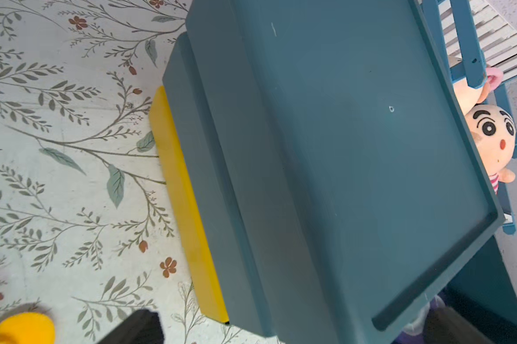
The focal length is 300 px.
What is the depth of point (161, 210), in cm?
30.5
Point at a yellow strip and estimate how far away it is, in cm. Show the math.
Pixel: (185, 206)
Edges: (154, 98), (216, 320)
Size in the image = √((216 − 154)² + (320 − 98)²) = 230 px
True size ≈ 19.4 cm
Depth = focal length × true size ÷ size in the image = 300 × 19.4 ÷ 230 = 25.3 cm
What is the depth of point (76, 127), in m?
0.28
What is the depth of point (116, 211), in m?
0.28
